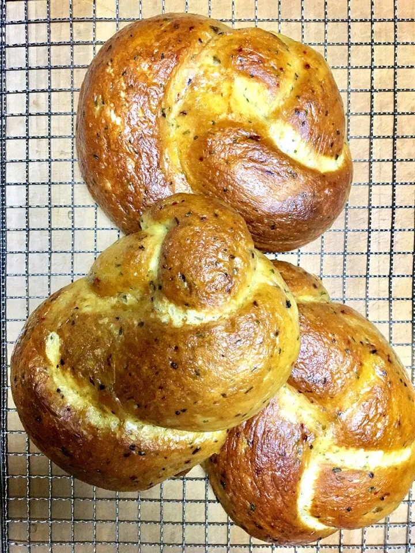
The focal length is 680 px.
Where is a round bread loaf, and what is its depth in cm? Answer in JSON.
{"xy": [156, 348], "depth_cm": 27.9}
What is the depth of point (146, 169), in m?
0.331
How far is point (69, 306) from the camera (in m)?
0.316
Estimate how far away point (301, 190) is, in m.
0.332
